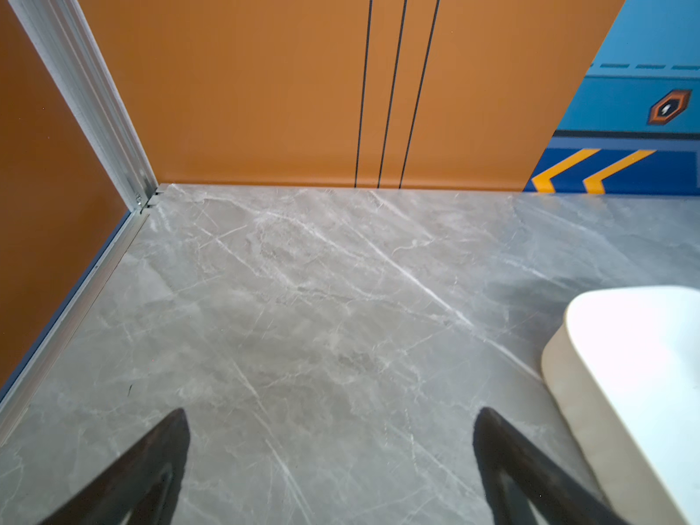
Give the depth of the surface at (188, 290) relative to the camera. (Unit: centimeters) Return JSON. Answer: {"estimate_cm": 31.2}
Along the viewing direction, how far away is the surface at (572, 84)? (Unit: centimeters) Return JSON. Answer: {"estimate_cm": 39.7}
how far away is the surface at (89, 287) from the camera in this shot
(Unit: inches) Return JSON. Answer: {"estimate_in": 12.2}
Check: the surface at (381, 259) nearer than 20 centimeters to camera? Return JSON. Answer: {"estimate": false}
